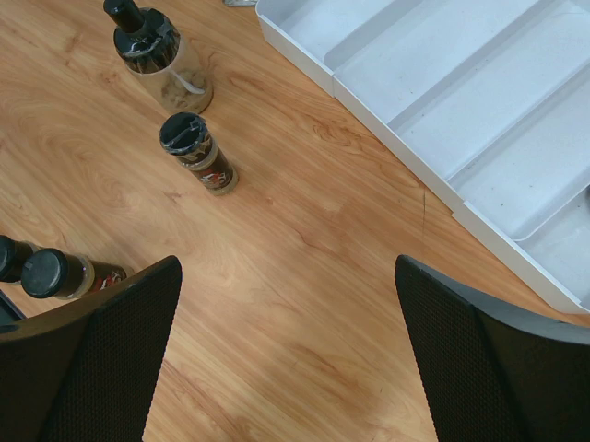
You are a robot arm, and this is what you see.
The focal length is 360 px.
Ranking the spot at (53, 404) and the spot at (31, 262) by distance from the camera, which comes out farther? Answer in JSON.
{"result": "spot at (31, 262)"}
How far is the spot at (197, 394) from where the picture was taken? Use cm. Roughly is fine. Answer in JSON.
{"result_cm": 34}
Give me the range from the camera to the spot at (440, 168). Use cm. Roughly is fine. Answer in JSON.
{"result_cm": 36}
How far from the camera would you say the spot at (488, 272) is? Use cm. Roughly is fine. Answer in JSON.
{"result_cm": 33}
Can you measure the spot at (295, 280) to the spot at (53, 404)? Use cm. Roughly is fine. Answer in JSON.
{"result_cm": 29}
